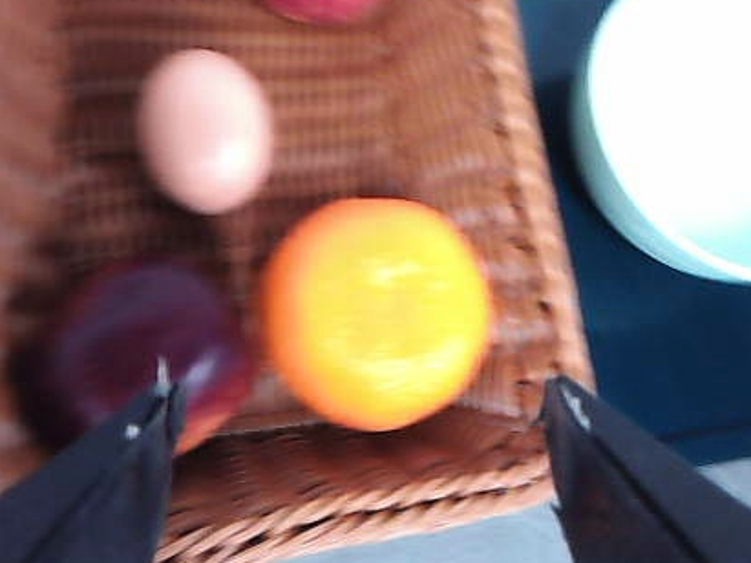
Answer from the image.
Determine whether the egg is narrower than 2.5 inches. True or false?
true

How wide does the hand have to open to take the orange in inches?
roughly 2.9 inches

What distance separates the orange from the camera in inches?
It's about 10.1 inches away.

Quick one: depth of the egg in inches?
It's 11.2 inches away.

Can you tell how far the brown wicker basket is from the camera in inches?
It's roughly 13.3 inches from the lens.

